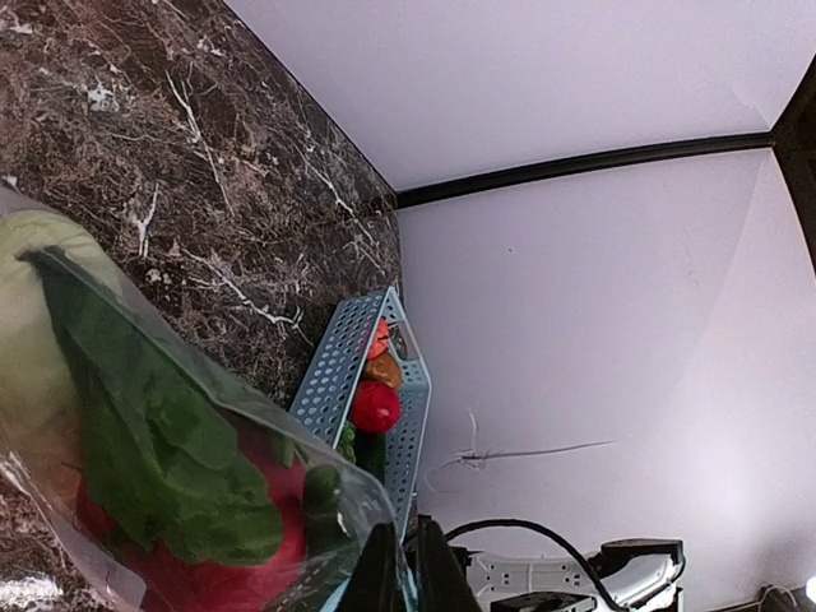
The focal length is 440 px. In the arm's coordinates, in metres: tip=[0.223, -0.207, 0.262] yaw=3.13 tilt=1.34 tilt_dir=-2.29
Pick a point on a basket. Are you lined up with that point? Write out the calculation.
Basket: pixel (321, 404)
Going straight down, the gripper lands at: (5, 464)
Gap right in the picture: about 0.296 m
Gap up in the picture: about 0.101 m
Picture right, in the arm's axes = (cos(yaw), sin(yaw)) = (cos(3.13), sin(3.13)) = (-1.000, 0.012)
Picture up, in the arm's axes = (-sin(yaw), cos(yaw)) = (-0.012, -1.000)
Move = gap right * picture right + gap up * picture up = 0.296 * (-1.000, 0.012) + 0.101 * (-0.012, -1.000) = (-0.297, -0.097) m
Goal = tip + move = (0.223, -0.207) + (-0.297, -0.097) = (-0.074, -0.304) m
Distance to move = sqrt((-0.297)^2 + (-0.097)^2) = 0.312 m
Lined up (within 0.02 m)? 0.312 >= 0.02, so no
